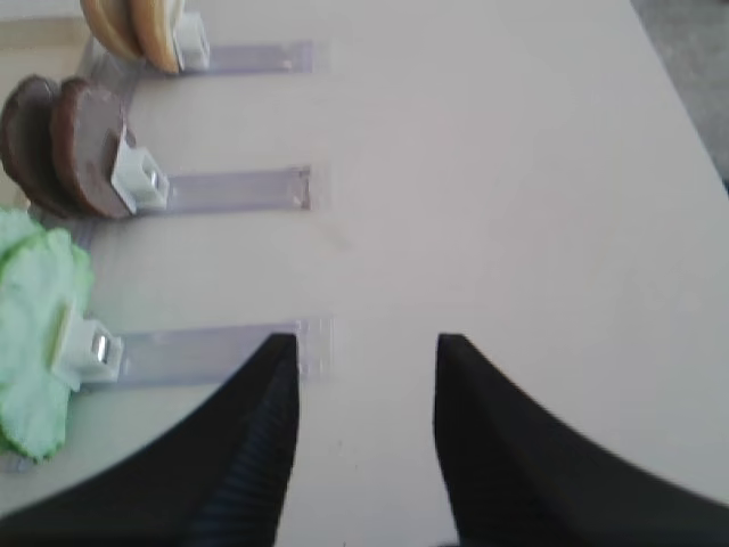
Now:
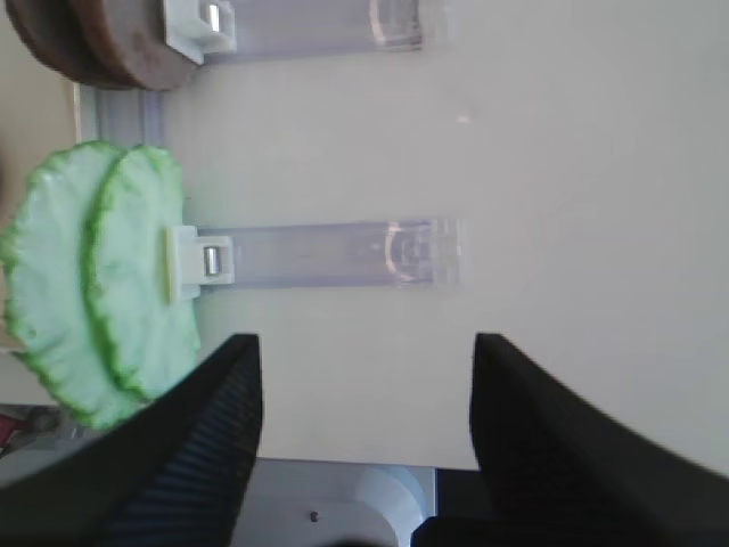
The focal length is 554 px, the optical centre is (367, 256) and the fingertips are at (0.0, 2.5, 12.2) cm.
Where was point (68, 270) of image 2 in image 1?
out of view
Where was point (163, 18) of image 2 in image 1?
[113, 167]
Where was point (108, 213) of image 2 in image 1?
[26, 249]
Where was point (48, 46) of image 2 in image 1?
[19, 160]
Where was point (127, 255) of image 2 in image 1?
[28, 293]
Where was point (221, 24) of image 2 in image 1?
[157, 184]
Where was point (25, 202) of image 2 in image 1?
out of view
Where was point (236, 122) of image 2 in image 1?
[152, 256]
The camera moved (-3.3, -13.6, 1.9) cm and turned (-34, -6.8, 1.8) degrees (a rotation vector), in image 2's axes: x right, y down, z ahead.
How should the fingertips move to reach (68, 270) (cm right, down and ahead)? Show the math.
Match in image 1: out of view, so can't triangulate
Depth ≈ 20.2 cm
Right of the camera = (x − centre x) × depth / focal length = (68 − 367) × 20.2 / 554 = -10.9 cm
Down from the camera = (y − centre y) × depth / focal length = (270 − 256) × 20.2 / 554 = 0.5 cm
Offset = (right, down, depth) − fingertips = (-10.9, 0.5, 20.2) − (0.0, 2.5, 12.2) = (-10.9, -2.0, 8.0) cm
Is that point where the fingertips would close? no
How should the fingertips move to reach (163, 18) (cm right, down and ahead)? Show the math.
Match in image 1: (113, 167)
Lens distortion: small
Corrected for the turn = (113, 167) rotated by (34, 6.8, -1.8) degrees = (112, -232)
Parallax in y = -232 − 18 = -250 px
Pixels from centre = -232 − 256 = -488 px
Depth = (focal length × move down − pixels from centre × move ahead) / parallax = (554 × (-13.6) − (-488) × 1.9) / (-250) = (-7534.4 − (-927.2)) / (-250) = -6607.2 / (-250) = 26.4 cm
Right of the camera ≈ -9.6 cm
Down from the camera ≈ -11.2 cm
Offset = (right, down, depth) − fingertips = (-9.6, -11.2, 26.4) − (0.0, 2.5, 12.2) = (-9.6, -13.7, 14.2) cm
Is that point where the fingertips would close? no
